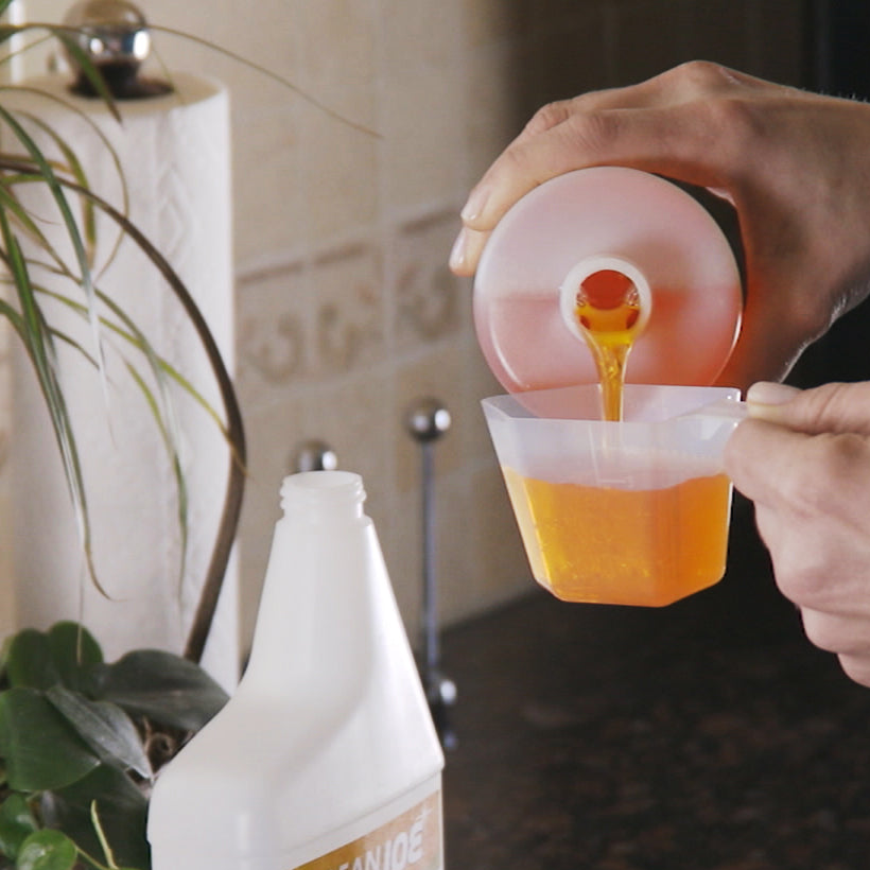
Say how far the spray bottle neck at (320,591) is from the white ring on bottle neck at (591,270). No need to be exact. Tell me briefly.
Looks like 133 millimeters.
depth of pixel (605,303)
No need to be exact. Tell me briefly.
Roughly 908 millimeters from the viewpoint.
what is distance of the spray bottle neck at (320,591) to the camera
No need to be exact. Tell me briefly.
About 913 millimeters.
